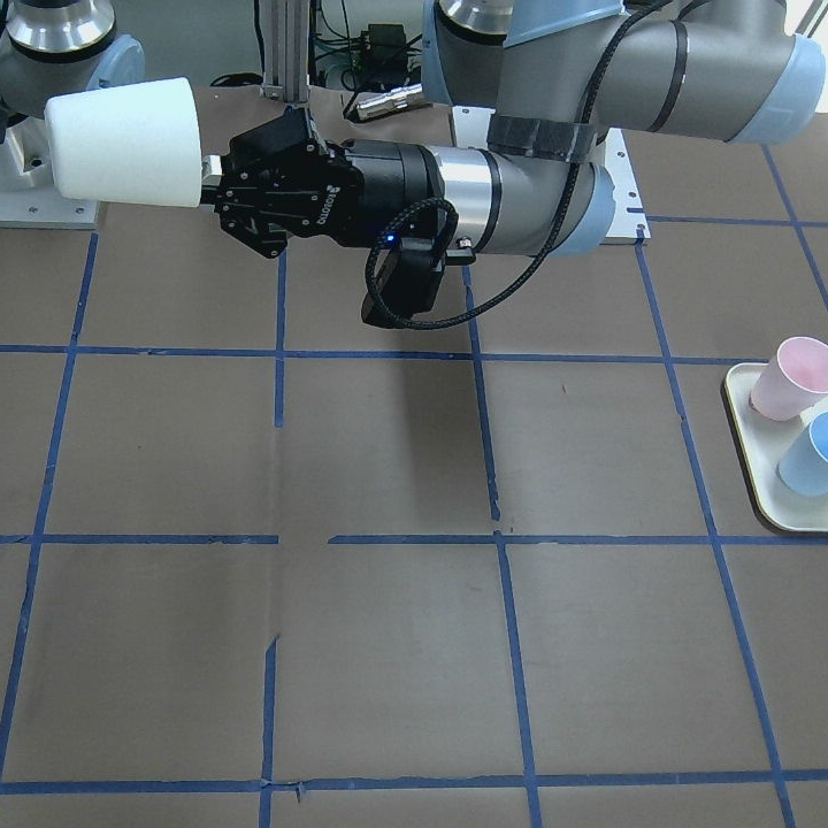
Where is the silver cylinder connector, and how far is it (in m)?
(403, 98), 1.177 m
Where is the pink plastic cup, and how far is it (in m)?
(802, 370), 0.938 m
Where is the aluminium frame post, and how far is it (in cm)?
(286, 23), 109.2 cm
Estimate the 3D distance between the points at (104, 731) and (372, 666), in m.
0.260
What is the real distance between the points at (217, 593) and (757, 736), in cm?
54.4
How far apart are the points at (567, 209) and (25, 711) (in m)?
0.652
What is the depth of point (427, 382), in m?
0.955
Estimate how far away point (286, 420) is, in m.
0.922
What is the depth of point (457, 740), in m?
0.761
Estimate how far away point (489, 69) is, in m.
0.943
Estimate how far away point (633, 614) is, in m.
0.829
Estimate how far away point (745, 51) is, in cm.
54.7
